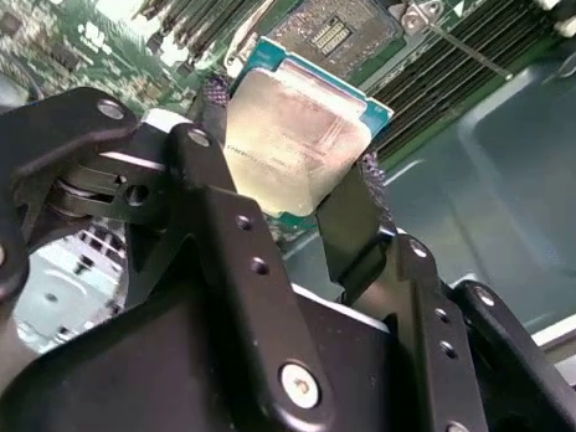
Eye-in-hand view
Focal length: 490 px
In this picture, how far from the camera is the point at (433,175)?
28.4 cm
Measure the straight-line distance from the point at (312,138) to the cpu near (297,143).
0.5 cm
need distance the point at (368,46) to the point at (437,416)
22.4 cm
